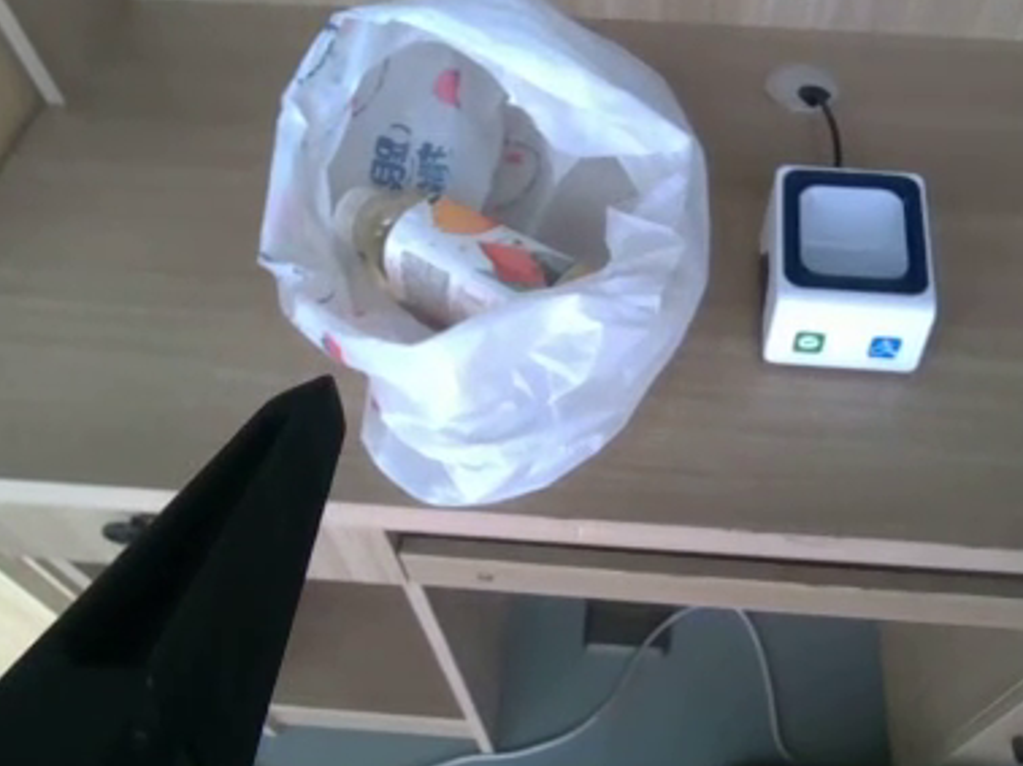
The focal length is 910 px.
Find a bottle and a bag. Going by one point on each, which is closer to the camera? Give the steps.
Bottle: pixel (453, 261), depth: about 52.1 cm
Bag: pixel (458, 96), depth: about 60.5 cm
Depths: 52.1 < 60.5
Answer: bottle
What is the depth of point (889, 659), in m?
1.138
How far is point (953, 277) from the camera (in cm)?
60.3
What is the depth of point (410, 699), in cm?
104.5
